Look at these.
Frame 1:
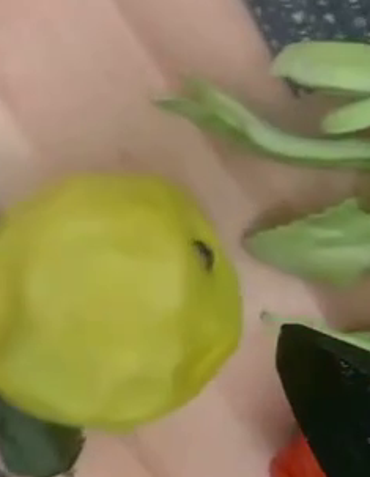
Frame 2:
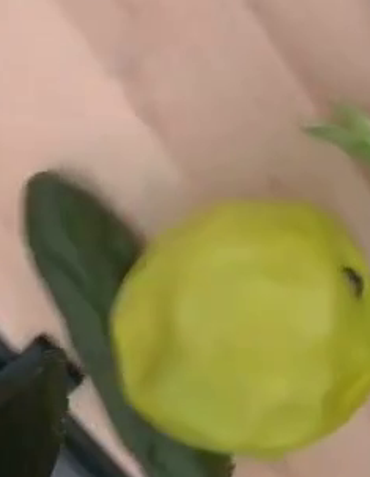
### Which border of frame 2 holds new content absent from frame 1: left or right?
Left

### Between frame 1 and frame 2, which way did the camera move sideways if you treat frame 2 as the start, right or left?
Right

